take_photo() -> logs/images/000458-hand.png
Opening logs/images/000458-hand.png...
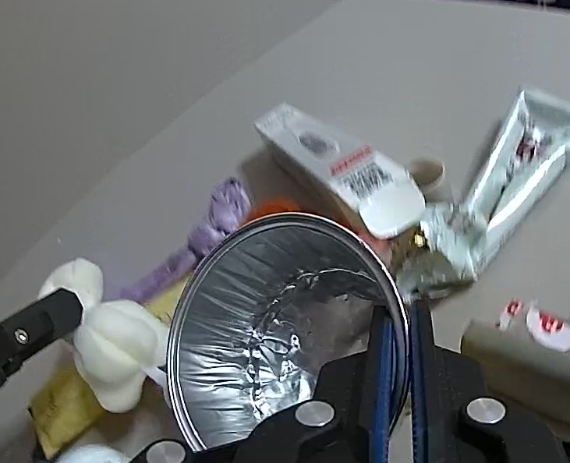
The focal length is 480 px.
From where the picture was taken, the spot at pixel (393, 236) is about 175 mm away.
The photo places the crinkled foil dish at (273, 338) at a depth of 151 mm.
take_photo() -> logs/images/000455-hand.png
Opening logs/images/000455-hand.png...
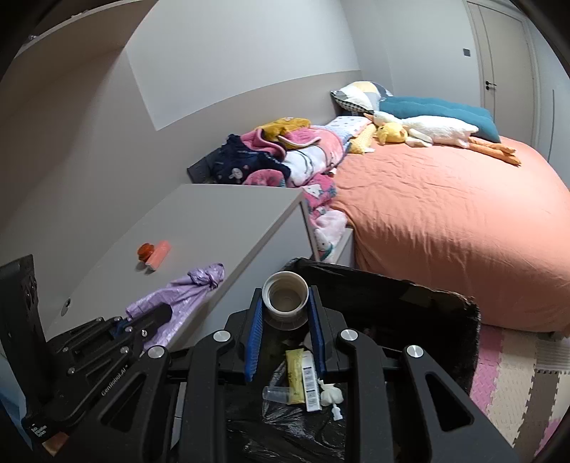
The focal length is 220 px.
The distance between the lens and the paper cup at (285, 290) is 118 mm.
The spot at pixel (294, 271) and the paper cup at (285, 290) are 309 mm apart.
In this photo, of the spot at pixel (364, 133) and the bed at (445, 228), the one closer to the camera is the bed at (445, 228).
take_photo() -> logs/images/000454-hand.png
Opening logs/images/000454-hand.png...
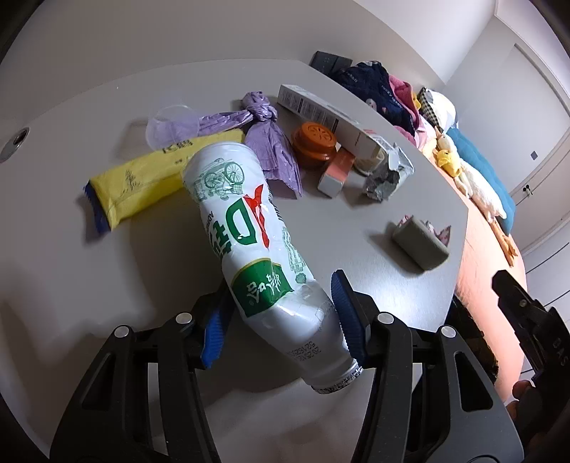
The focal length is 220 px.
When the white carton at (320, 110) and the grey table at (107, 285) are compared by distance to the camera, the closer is the grey table.
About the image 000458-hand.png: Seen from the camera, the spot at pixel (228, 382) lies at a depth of 148 mm.
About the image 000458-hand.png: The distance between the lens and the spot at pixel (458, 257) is 178 mm.
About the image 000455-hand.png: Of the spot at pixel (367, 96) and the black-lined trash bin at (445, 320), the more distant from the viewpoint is the spot at pixel (367, 96).
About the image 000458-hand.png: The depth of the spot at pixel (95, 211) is 416 mm.
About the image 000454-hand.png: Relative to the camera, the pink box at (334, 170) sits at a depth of 182 mm.
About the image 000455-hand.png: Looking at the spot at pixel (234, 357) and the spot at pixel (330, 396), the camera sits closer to the spot at pixel (234, 357).
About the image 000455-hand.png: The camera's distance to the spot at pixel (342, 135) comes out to 1149 mm.
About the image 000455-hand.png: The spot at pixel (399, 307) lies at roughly 351 mm from the camera.
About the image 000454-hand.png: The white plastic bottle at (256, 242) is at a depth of 91 mm.
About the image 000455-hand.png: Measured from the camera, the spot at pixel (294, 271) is 425 mm away.
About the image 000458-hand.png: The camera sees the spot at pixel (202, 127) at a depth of 426 mm.
